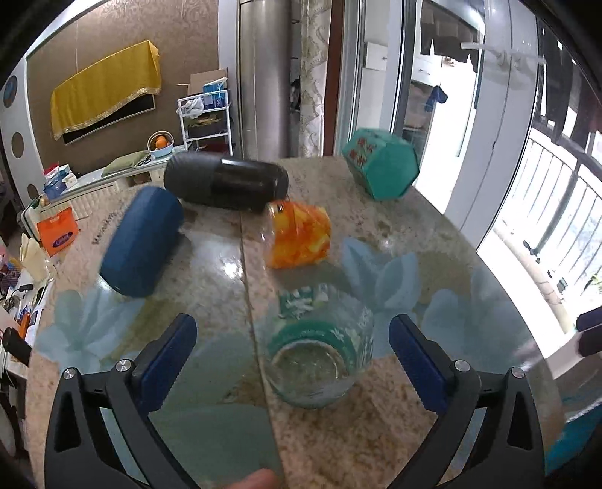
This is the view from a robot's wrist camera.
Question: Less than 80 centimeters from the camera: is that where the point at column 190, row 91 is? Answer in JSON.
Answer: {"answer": false}

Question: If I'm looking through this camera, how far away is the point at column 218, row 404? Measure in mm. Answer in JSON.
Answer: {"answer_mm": 143}

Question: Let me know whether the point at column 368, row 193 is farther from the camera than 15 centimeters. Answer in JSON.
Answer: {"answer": true}

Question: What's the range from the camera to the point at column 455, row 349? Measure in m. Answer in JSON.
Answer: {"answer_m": 0.175}

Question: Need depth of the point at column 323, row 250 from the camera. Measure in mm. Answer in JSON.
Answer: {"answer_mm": 229}

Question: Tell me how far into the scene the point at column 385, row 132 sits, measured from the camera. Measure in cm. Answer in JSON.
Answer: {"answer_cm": 33.5}

